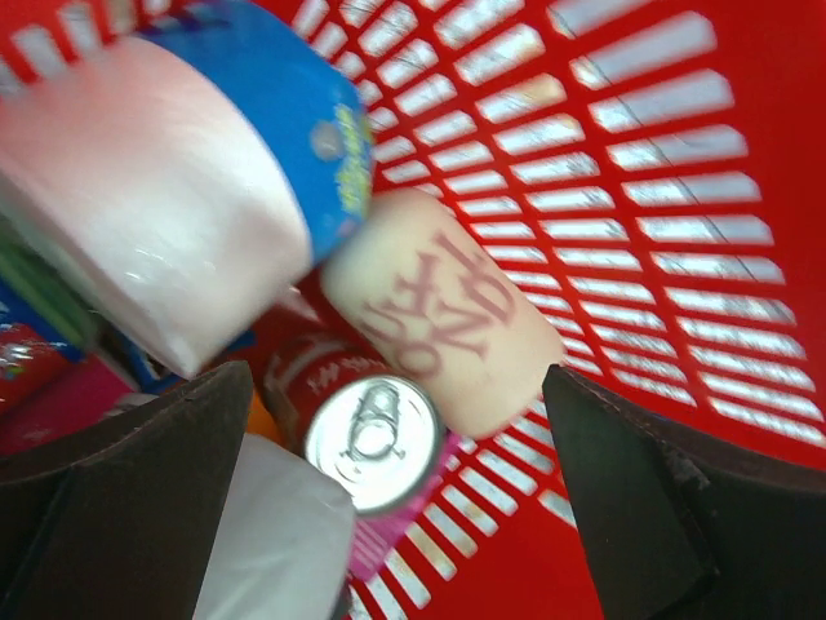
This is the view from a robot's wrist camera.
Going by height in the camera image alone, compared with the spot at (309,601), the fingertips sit higher.
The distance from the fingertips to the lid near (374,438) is 8 cm.
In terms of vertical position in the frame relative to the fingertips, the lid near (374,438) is further down.
